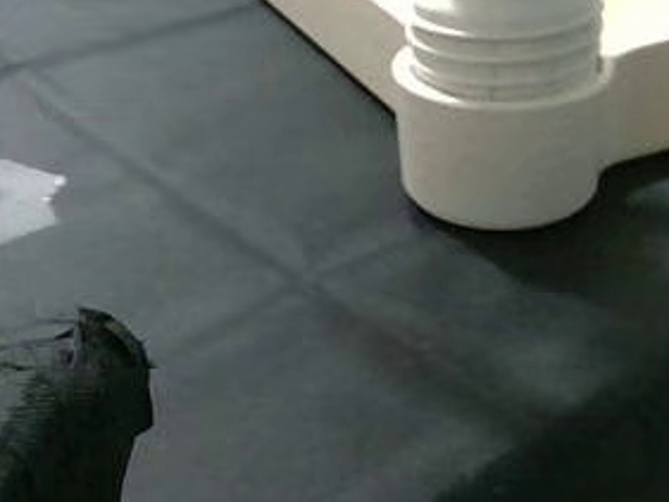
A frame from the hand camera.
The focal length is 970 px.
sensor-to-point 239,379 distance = 8.4 in
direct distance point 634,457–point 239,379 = 3.5 in
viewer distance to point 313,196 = 11.2 in
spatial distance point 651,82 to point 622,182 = 1.1 in
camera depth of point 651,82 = 10.4 in
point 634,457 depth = 8.4 in
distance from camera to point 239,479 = 7.4 in
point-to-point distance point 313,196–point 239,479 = 4.5 in
